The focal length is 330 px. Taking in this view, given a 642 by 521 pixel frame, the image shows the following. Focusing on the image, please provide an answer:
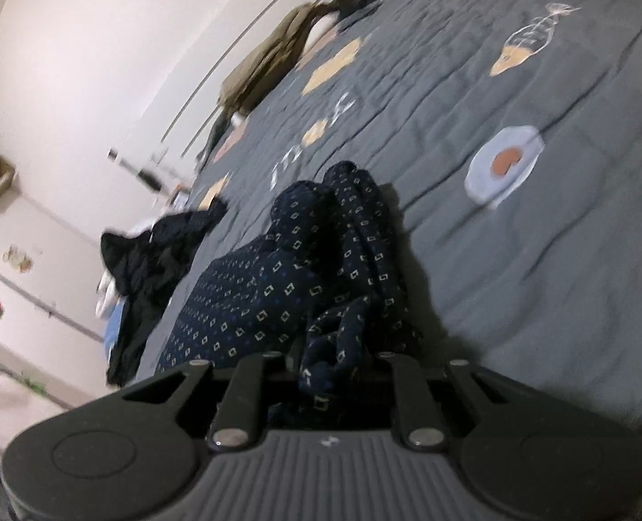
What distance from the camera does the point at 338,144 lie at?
17.44 inches

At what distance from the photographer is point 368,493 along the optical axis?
0.141 feet

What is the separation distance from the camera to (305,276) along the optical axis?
167 millimetres

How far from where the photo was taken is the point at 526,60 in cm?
22.0

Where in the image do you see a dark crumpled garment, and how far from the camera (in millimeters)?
(153, 265), 727 millimeters

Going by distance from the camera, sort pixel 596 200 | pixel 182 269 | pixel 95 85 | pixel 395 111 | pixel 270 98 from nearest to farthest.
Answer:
pixel 596 200
pixel 395 111
pixel 182 269
pixel 270 98
pixel 95 85

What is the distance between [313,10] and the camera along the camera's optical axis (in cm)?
124.2

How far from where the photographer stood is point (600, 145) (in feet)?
0.453

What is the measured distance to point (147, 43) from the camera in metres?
1.410

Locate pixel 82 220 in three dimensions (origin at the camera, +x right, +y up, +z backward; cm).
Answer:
(-187.5, 31.1, -212.5)

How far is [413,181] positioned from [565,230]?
14.8 centimetres

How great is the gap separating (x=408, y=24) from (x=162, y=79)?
64.54 inches

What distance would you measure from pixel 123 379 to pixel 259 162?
2.128 ft

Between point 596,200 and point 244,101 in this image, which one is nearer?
point 596,200

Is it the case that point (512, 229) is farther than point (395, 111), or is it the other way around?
point (395, 111)

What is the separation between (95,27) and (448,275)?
89.49 inches

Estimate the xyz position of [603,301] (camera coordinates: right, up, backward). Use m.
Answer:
(0.131, -0.019, -0.113)

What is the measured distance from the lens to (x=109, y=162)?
73.85 inches

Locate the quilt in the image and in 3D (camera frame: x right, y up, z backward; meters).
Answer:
(535, 238), at (0.118, 0.012, -0.156)
